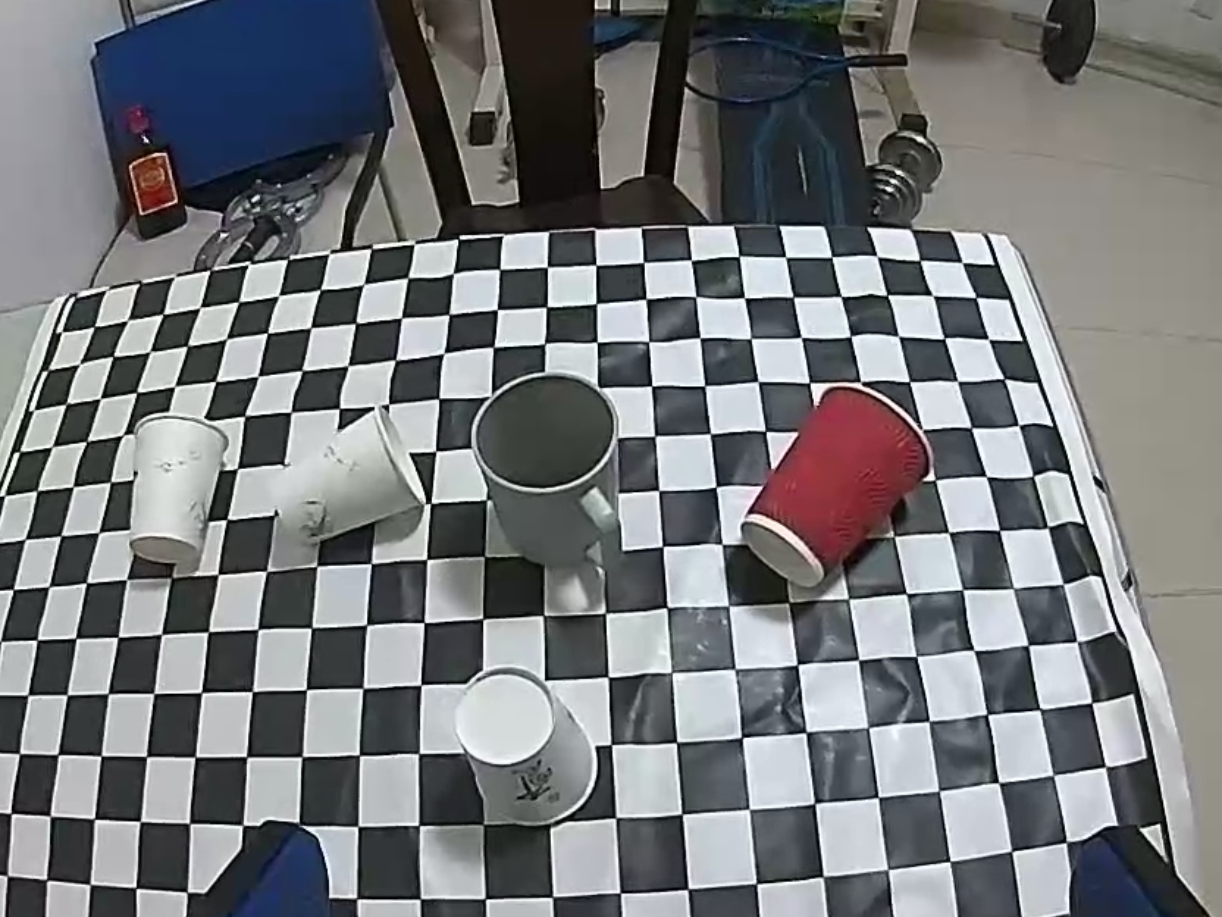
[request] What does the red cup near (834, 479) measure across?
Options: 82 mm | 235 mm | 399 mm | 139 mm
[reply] 82 mm
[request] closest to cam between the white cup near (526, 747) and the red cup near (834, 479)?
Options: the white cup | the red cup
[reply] the white cup
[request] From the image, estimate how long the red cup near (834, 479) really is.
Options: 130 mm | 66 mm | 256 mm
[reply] 130 mm
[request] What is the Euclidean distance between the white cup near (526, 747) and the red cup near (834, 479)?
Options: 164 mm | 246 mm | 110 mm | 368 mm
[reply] 246 mm
